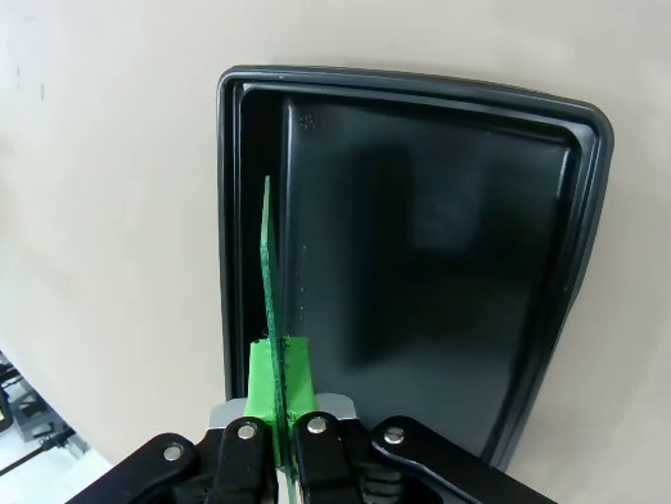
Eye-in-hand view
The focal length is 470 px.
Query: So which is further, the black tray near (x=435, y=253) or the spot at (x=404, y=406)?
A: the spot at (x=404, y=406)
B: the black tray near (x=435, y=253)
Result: A: the spot at (x=404, y=406)
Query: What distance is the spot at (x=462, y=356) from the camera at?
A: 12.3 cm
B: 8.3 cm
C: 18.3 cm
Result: C: 18.3 cm
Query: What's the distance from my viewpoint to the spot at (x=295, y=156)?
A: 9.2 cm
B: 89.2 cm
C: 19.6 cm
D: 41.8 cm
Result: C: 19.6 cm
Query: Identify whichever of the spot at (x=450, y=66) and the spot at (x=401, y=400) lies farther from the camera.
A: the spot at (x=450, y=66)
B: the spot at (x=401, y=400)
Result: B: the spot at (x=401, y=400)
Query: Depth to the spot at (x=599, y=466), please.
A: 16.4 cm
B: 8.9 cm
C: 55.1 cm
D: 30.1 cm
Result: A: 16.4 cm
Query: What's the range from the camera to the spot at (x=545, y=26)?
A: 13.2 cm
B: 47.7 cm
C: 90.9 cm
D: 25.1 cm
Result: A: 13.2 cm
